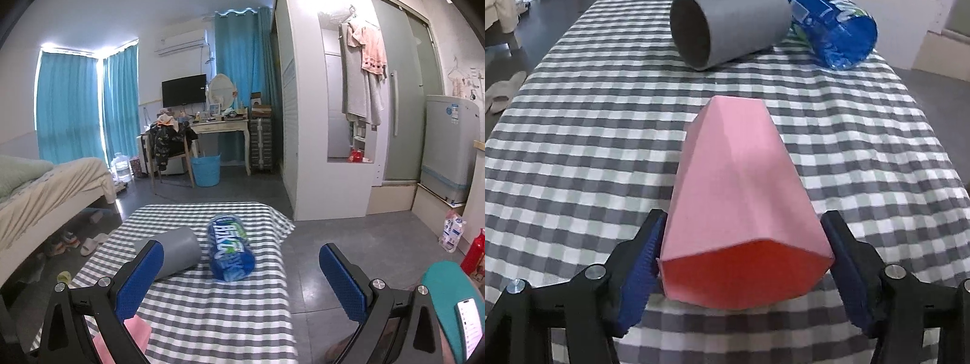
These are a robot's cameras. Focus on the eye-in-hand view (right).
The real-world distance between the checkered tablecloth at pixel <590, 124> and the pink faceted cup at pixel <740, 195> is approximately 15.5 cm.
The pink faceted cup at pixel <740, 195> has a width of 5.4 cm.
In this photo, of the checkered tablecloth at pixel <590, 124> and the pink faceted cup at pixel <740, 195>, the one closer to the camera is the pink faceted cup.
